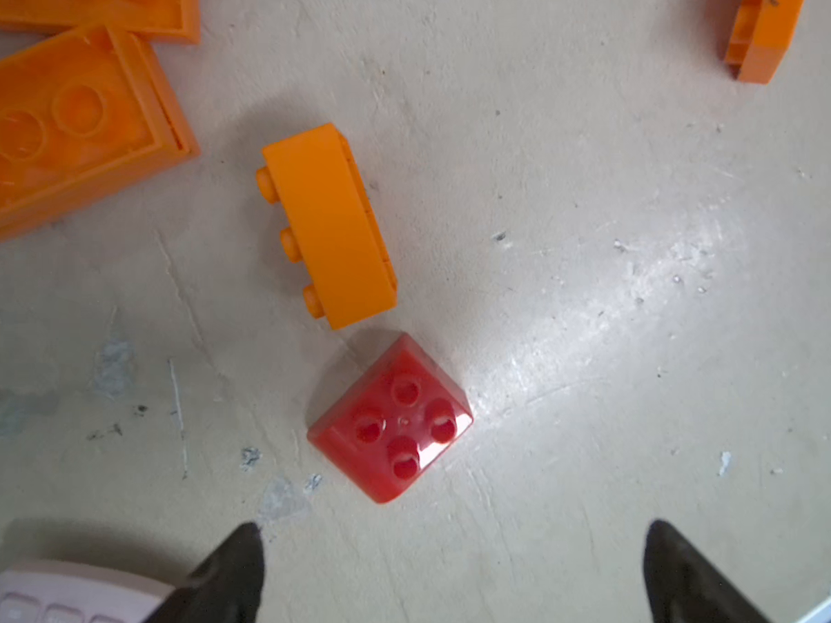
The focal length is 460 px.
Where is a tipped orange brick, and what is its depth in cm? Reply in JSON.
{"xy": [328, 223], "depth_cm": 12.1}
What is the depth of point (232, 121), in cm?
14.4
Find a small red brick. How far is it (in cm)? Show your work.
Pixel: (390, 417)
Endpoints: (345, 474), (444, 371)
Size in the image = sqrt((444 - 345)^2 + (474 - 371)^2) = 143 px
Physical size: about 4.5 cm
Depth = focal length * physical size / size in the image = 460 * 4.5 / 143 = 14.5 cm
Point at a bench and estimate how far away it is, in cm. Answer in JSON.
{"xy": [642, 179], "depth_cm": 16.1}
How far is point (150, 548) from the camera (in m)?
0.162
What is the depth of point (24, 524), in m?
0.156
